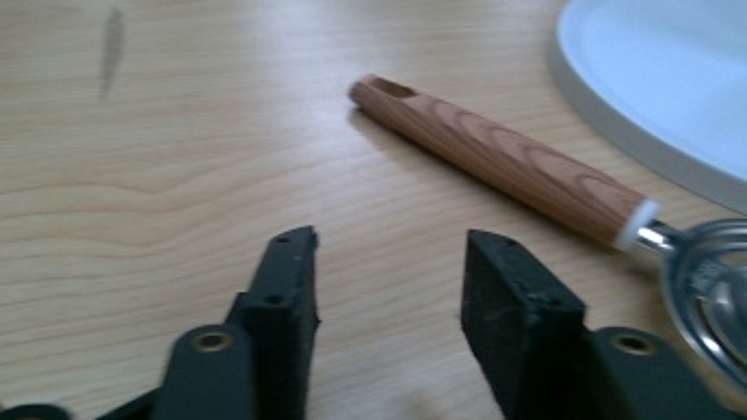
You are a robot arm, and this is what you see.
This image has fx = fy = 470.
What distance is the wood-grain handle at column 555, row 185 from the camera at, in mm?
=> ~151 mm
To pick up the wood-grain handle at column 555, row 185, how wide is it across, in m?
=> ~0.019 m
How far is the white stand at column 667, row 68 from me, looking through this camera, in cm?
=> ~21.5 cm
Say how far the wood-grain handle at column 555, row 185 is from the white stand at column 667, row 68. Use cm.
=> ~12.2 cm
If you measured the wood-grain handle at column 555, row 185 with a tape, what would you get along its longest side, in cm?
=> ~11.8 cm
